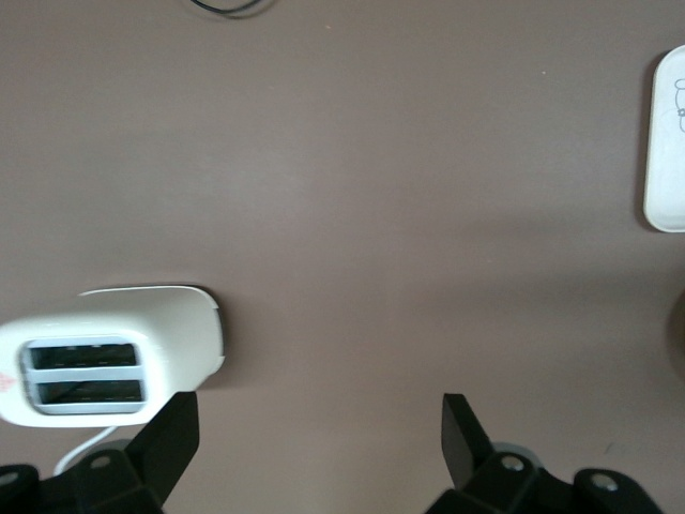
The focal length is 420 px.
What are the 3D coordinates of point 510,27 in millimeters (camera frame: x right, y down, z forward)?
(203, -290, 509)

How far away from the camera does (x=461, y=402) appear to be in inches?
5.53

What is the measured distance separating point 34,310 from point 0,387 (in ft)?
0.64

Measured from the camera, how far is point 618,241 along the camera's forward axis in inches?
21.10

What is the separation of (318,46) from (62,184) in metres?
0.41

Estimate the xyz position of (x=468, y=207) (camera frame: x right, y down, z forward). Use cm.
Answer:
(16.1, -7.2, 54.6)

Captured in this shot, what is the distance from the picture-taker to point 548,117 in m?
0.52

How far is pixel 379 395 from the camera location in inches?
23.50

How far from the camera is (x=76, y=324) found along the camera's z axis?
453mm

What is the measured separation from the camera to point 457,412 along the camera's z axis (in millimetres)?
132

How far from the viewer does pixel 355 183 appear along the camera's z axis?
55.4 centimetres

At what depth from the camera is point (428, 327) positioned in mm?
575

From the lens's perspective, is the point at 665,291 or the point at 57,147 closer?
the point at 665,291

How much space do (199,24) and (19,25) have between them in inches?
9.88

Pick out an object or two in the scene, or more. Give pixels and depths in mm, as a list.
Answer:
- toaster (107, 353): 493 mm

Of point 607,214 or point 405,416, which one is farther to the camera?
point 405,416

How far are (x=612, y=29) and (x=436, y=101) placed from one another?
224 millimetres
